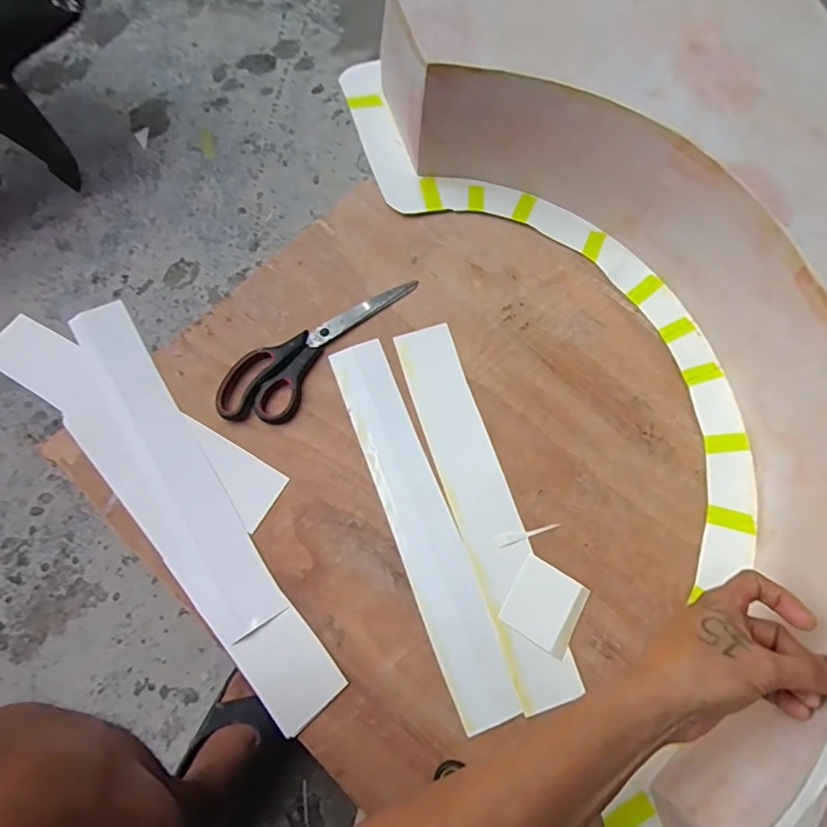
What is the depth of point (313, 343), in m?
0.514
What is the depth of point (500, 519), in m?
0.477
